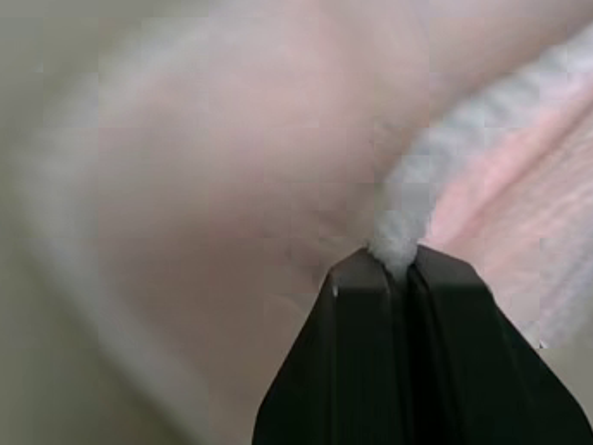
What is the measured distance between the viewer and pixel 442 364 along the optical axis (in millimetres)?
66

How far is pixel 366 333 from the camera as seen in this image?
69mm

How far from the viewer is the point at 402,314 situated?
0.255 feet

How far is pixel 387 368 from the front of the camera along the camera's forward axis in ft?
0.216

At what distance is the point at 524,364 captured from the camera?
0.218 feet

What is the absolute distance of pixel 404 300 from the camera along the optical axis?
81mm
